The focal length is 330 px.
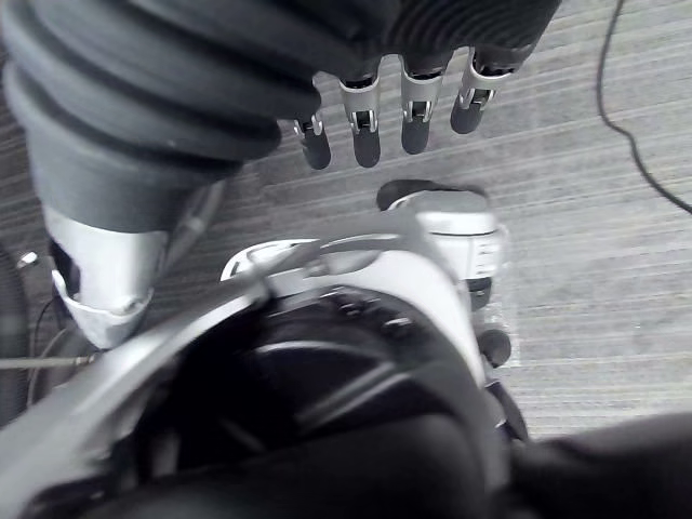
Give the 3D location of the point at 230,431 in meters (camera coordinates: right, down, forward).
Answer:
(-0.030, 0.045, 0.092)

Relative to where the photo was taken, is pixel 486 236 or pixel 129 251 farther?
pixel 486 236

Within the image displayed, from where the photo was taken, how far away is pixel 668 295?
22.78 inches

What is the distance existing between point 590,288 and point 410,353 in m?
0.664

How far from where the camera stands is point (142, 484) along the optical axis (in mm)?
78

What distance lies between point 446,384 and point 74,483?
4.23 inches

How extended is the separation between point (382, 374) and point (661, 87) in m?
0.770

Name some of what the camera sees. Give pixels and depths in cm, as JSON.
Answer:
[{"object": "floor", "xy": [606, 216], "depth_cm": 58.5}]

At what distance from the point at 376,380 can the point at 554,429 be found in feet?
2.447

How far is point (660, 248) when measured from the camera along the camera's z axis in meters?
0.573

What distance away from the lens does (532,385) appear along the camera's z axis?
65.3cm

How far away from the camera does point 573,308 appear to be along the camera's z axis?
618mm

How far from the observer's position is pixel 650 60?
0.538 metres

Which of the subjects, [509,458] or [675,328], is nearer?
[509,458]

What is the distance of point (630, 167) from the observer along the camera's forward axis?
1.856 ft

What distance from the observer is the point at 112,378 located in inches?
3.69

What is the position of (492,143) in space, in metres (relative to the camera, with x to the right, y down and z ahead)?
(0.288, -0.239, 0.609)

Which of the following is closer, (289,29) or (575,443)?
(289,29)
